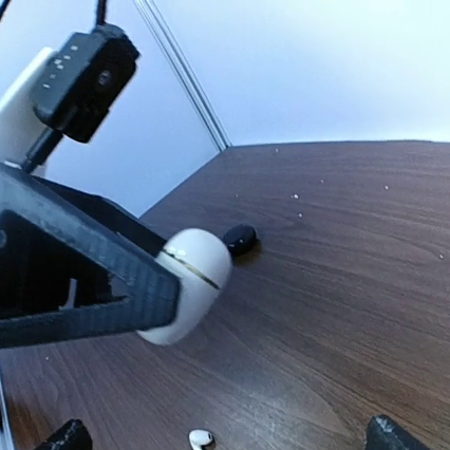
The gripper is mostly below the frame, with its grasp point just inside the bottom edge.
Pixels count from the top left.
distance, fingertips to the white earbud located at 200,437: 0.20 meters
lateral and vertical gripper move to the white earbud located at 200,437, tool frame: left: 0.02 meters, then down: 0.16 meters
